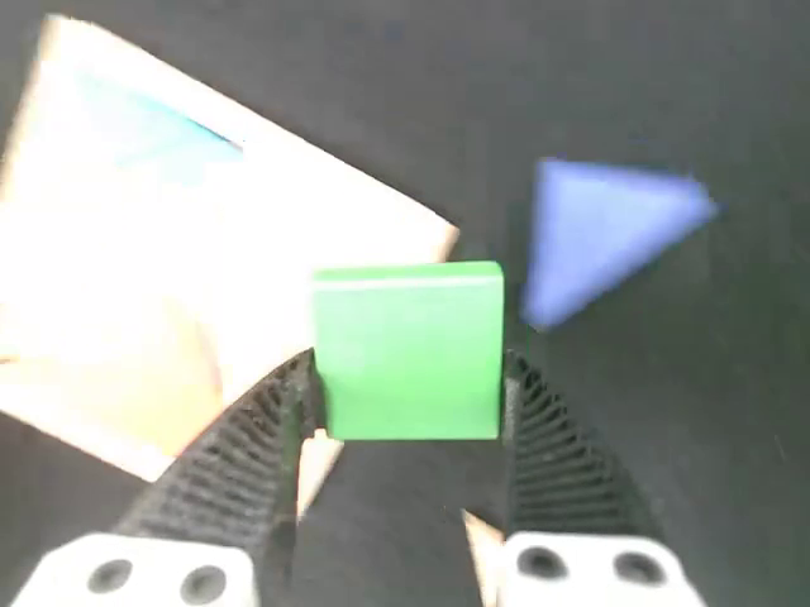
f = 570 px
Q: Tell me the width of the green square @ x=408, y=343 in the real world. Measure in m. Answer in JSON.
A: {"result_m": 0.040}
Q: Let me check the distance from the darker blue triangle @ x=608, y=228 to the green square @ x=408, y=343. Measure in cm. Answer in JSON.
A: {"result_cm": 8.6}
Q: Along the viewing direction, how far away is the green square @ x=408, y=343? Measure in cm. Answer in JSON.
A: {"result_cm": 12.1}
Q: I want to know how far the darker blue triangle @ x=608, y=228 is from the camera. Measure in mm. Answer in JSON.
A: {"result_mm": 173}
